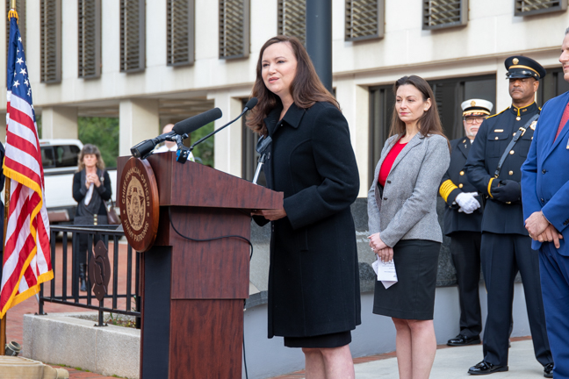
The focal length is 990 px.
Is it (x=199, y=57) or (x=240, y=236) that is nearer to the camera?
(x=240, y=236)

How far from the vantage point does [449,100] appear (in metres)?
15.8

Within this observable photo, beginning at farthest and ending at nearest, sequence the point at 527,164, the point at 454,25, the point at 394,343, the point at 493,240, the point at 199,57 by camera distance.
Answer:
1. the point at 199,57
2. the point at 454,25
3. the point at 394,343
4. the point at 493,240
5. the point at 527,164

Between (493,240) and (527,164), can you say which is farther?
(493,240)

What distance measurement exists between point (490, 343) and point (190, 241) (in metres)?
3.92

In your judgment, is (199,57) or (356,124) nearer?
(356,124)

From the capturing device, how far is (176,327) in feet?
12.7

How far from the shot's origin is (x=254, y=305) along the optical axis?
7143 mm

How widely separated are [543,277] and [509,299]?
2066 millimetres

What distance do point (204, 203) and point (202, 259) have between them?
230 millimetres

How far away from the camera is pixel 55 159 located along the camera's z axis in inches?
936

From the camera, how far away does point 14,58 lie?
7.69 meters

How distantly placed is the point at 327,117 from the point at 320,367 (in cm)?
113

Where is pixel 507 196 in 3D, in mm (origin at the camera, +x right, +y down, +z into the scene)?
(1566, 52, 6892)

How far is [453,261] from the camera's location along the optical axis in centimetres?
872

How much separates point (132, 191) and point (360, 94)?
1363 centimetres

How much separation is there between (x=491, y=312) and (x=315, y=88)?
335 centimetres

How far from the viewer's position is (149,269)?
4052mm

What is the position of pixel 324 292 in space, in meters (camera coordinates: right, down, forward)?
(0.17, 0.45, 4.30)

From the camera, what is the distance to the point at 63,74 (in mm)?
25606

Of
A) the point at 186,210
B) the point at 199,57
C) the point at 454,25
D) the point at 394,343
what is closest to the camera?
the point at 186,210

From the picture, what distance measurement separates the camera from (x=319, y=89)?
4.41 metres

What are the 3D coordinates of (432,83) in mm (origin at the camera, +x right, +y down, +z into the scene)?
(2394, -1714, 15988)
